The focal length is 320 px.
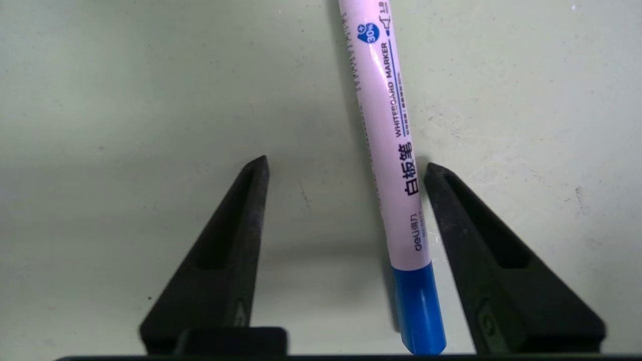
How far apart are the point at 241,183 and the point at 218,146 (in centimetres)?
2.5

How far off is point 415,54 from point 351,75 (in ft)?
0.082

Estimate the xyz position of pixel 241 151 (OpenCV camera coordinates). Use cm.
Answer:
(-3.1, -1.2, 12.5)

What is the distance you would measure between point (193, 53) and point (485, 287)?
12.2 centimetres

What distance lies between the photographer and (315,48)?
119 mm

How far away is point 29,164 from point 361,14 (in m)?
0.135

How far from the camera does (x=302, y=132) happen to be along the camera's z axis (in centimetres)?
12.5

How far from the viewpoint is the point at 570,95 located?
12.6 centimetres

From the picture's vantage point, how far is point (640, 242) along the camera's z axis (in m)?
0.139

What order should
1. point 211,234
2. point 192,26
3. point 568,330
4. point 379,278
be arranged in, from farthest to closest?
point 379,278, point 192,26, point 211,234, point 568,330

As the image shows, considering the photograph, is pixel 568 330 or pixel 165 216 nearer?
pixel 568 330

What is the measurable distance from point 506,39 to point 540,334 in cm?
10.5

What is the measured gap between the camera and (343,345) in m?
0.144

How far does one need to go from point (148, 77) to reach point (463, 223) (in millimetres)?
120

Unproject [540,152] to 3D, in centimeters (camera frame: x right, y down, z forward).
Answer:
(8.9, -1.2, 13.0)

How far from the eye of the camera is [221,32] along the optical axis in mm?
117

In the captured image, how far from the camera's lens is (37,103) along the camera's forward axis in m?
0.119

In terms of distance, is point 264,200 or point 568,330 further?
point 264,200

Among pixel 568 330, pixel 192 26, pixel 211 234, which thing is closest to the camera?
pixel 568 330

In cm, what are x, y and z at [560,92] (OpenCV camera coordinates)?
(9.4, -3.6, 12.5)

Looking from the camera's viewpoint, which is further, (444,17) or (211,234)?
(444,17)

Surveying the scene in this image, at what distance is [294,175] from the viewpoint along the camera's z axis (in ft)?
0.419

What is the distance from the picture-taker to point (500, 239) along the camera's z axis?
0.093 m
